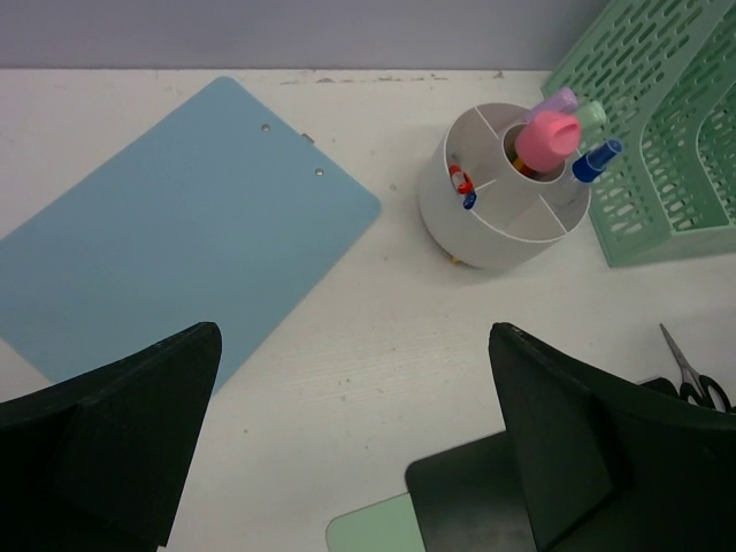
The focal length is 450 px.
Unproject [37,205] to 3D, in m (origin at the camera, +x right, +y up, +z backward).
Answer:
(-0.289, 0.066, -0.384)

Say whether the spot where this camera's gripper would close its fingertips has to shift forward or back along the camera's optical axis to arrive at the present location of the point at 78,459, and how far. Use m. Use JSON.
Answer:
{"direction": "back", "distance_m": 0.071}

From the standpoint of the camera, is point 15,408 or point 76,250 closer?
point 15,408

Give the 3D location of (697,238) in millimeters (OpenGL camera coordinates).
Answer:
(342, 45, -466)

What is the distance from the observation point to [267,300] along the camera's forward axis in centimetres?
40.2

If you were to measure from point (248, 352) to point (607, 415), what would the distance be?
0.344 metres

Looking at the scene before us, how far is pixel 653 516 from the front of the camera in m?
0.066

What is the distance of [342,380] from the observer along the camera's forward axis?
0.399 m

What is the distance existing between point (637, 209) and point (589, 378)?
45.4 cm

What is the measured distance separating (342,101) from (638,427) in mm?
495

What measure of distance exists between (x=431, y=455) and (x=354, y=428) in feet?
0.237

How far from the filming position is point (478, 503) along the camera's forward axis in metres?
0.387

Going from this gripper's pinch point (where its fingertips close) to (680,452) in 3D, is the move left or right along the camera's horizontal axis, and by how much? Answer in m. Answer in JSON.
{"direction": "right", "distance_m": 0.046}

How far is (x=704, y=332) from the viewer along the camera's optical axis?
1.686 ft

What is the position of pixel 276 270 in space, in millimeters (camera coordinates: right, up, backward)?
(-87, 10, -413)

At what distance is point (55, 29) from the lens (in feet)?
1.304

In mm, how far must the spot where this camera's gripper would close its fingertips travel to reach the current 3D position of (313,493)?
267

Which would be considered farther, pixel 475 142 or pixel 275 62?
pixel 275 62

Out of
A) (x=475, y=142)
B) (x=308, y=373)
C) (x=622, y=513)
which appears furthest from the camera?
(x=475, y=142)

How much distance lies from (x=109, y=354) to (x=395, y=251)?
0.881 ft

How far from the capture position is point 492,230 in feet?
1.240

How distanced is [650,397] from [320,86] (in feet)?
1.622

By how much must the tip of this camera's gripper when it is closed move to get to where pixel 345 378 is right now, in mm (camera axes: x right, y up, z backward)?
(-17, -70, -250)

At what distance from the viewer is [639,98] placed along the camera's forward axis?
1.485ft

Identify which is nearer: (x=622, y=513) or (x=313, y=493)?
(x=622, y=513)

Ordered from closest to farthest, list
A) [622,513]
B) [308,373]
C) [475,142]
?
[622,513] → [308,373] → [475,142]

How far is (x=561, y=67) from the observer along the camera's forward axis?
21.67 inches
